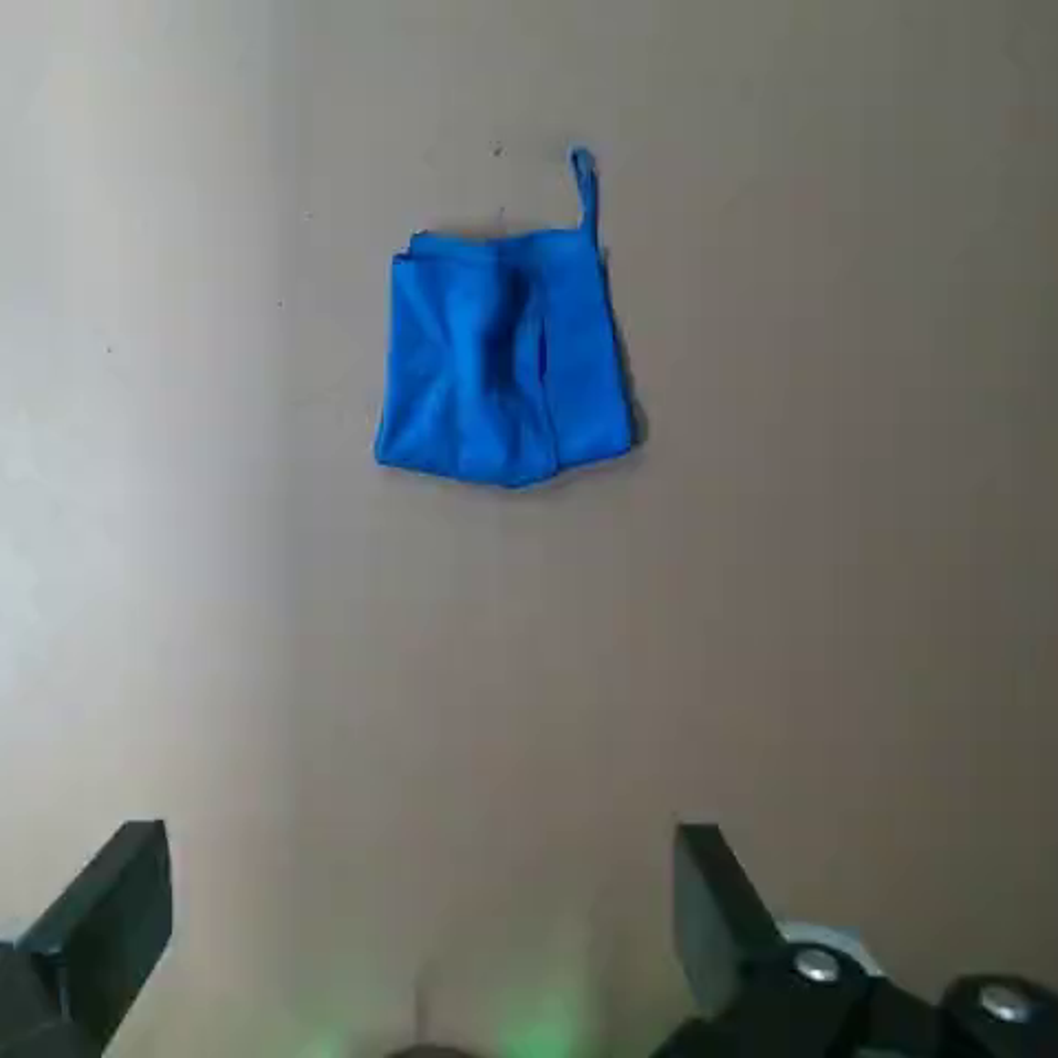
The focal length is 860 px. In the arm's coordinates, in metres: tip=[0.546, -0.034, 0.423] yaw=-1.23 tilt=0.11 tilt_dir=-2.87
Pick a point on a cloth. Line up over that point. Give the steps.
Cloth: pixel (503, 395)
Going straight down, the gripper lands at: (467, 479)
Offset right in the picture ~ 0.023 m
Offset up in the picture ~ 0.053 m
Picture right, in the arm's axes = (cos(yaw), sin(yaw)) = (cos(-1.23), sin(-1.23)) = (0.334, -0.942)
Picture up, in the arm's axes = (-sin(yaw), cos(yaw)) = (0.942, 0.334)
Move = offset right * picture right + offset up * picture up = 0.023 * (0.334, -0.942) + 0.053 * (0.942, 0.334) = (0.058, -0.004) m
Goal = tip + move = (0.546, -0.034) + (0.058, -0.004) = (0.604, -0.038) m
Distance to move = sqrt(0.058**2 + (-0.004)**2) = 0.058 m
Lined up to begin with (within 0.02 m)? 0.058 >= 0.02, so no
